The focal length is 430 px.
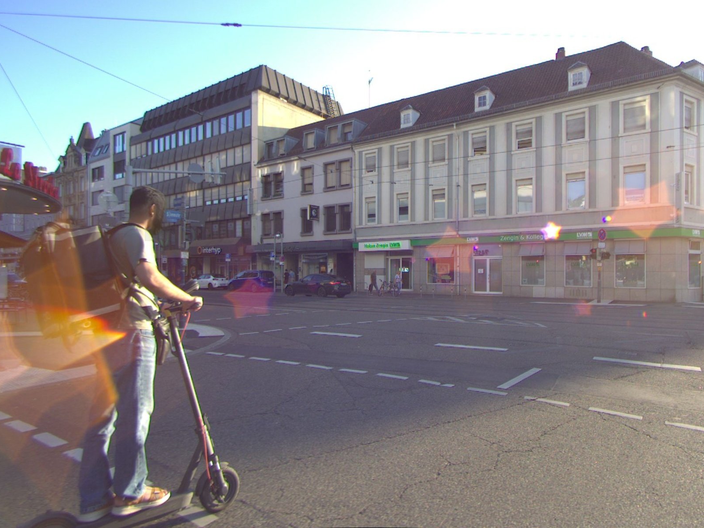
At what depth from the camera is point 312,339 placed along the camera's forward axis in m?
9.46

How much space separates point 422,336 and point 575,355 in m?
3.24

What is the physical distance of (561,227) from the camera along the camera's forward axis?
24563 mm

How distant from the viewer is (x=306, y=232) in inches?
1468

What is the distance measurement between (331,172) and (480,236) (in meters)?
14.1

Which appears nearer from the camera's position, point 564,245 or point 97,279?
point 97,279

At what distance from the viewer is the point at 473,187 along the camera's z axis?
2845 cm

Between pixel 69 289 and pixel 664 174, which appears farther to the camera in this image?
pixel 664 174

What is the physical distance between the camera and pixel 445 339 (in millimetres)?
8982

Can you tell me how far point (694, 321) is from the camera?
11.4 meters

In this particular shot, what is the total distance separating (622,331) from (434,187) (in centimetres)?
2116

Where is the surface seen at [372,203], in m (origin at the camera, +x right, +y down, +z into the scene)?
(1.57, -4.51, 33.43)

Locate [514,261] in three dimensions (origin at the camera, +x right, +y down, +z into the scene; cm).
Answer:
(1006, -17, 2635)

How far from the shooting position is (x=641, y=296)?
22.0 m

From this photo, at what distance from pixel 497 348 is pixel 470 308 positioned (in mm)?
8149

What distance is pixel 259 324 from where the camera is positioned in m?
12.2

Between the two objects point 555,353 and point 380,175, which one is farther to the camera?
point 380,175

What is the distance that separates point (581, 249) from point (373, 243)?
14.0 m

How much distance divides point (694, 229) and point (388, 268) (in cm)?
1872

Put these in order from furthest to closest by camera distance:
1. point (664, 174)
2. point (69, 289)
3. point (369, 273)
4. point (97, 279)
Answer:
point (369, 273) > point (664, 174) > point (97, 279) > point (69, 289)

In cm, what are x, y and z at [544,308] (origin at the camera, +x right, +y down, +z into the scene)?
(713, 158, 1569)

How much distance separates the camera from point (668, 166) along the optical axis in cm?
2155

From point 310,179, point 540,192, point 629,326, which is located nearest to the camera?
point 629,326
